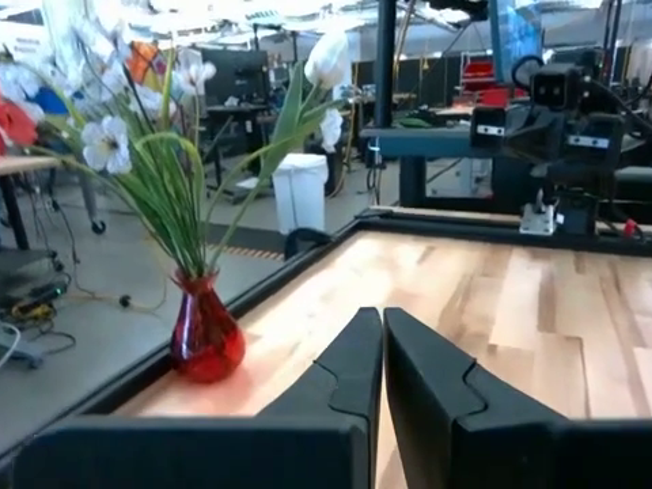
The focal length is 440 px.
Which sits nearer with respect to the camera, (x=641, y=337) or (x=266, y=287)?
(x=641, y=337)

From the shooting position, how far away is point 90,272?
3.00m

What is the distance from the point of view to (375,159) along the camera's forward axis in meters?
1.23

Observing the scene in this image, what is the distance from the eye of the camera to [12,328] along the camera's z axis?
86.97 inches

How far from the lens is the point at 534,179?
1.00 m

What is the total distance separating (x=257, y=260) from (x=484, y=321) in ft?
8.98

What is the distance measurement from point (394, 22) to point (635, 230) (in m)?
0.79

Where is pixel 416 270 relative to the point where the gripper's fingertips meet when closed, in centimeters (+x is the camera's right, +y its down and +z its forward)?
(11.6, 1.8, 52.0)

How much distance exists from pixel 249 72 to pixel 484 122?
4.54m

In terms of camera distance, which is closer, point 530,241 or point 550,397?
point 550,397

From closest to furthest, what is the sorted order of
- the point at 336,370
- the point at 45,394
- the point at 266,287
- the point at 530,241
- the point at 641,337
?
the point at 336,370 → the point at 641,337 → the point at 266,287 → the point at 530,241 → the point at 45,394

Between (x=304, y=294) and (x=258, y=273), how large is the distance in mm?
2385

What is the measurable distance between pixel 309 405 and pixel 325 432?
0.088 ft

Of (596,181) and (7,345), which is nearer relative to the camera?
(596,181)

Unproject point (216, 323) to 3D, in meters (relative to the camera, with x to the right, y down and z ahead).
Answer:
(-0.098, 0.072, 0.400)

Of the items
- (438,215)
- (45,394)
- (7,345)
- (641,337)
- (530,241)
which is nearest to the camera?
(641,337)

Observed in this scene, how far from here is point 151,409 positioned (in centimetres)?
37.3

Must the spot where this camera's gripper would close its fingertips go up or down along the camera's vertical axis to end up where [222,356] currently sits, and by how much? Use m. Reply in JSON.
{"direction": "down", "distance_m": 0.081}

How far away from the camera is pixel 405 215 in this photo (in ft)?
2.75

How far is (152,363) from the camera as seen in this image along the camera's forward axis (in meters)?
0.41

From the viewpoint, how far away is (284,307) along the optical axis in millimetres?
540

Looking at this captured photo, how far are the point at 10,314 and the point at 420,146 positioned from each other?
2.42 metres

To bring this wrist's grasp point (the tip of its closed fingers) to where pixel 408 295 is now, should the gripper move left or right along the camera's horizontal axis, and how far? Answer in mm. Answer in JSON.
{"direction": "right", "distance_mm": 91}

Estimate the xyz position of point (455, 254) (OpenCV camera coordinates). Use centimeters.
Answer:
(20.5, 1.6, 68.7)

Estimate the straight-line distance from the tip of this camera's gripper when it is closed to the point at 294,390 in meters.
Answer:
0.05

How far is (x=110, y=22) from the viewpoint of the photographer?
29.9 cm

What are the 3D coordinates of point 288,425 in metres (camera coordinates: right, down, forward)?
(-0.003, 0.014, 0.035)
